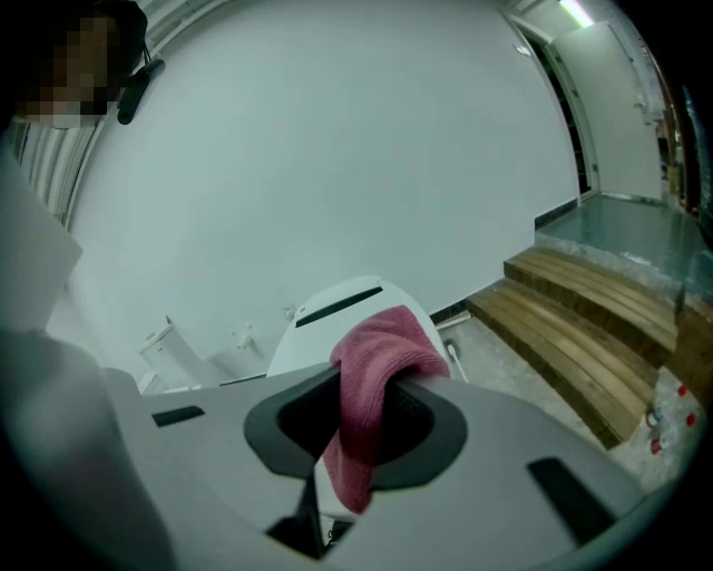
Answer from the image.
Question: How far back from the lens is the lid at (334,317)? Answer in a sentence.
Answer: The lid at (334,317) is at a depth of 19.3 inches.

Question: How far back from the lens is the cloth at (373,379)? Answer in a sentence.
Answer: The cloth at (373,379) is at a depth of 3.2 inches.

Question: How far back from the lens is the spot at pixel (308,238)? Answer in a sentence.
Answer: The spot at pixel (308,238) is at a depth of 28.3 inches.

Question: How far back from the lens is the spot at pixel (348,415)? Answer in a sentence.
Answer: The spot at pixel (348,415) is at a depth of 3.2 inches.

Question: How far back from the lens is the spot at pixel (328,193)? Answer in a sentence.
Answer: The spot at pixel (328,193) is at a depth of 26.0 inches.

